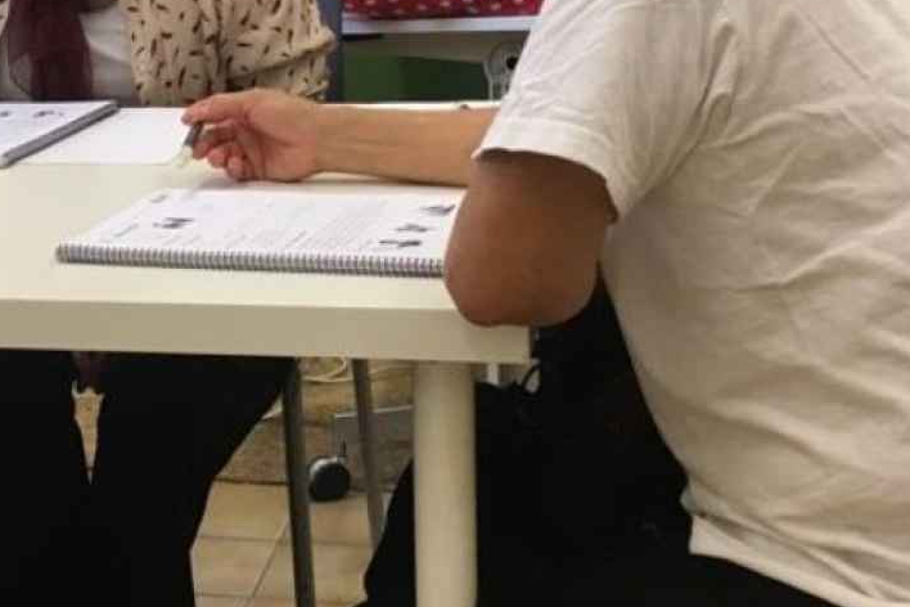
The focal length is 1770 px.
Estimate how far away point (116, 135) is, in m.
1.569
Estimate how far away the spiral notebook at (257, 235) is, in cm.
113.8
